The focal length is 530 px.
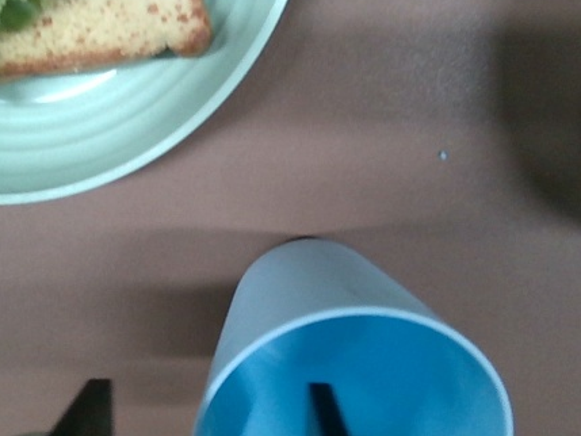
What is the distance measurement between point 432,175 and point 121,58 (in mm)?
116

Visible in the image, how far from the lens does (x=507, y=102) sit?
194 millimetres

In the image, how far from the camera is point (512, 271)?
0.697 feet

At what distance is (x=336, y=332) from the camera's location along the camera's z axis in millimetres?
208

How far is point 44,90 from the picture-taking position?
171 millimetres

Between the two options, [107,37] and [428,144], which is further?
[428,144]

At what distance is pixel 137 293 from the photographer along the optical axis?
197 mm

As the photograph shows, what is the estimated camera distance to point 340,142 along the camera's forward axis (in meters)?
0.191

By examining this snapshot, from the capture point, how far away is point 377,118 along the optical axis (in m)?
0.190

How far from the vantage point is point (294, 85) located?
184 mm

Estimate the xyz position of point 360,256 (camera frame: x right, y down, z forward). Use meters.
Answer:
(0.025, 0.014, 0.192)

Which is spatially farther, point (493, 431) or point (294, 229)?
point (294, 229)

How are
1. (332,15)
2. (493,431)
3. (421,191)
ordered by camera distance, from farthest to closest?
(421,191) → (332,15) → (493,431)

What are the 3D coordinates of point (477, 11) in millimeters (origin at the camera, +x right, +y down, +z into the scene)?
(63, -70, 184)

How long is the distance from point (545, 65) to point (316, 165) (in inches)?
3.40

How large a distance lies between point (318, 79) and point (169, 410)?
144 mm

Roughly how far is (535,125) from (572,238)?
0.048 meters
